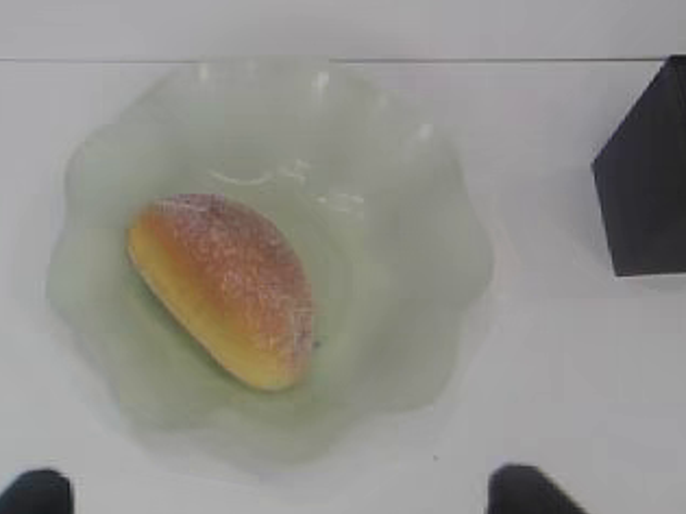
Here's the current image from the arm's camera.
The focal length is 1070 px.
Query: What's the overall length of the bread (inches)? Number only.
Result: 4.3
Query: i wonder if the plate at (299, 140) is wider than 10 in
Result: No.
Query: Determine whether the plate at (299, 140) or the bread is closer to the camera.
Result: bread
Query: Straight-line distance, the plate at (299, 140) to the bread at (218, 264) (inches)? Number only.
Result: 4.4
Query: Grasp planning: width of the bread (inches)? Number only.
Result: 2.6
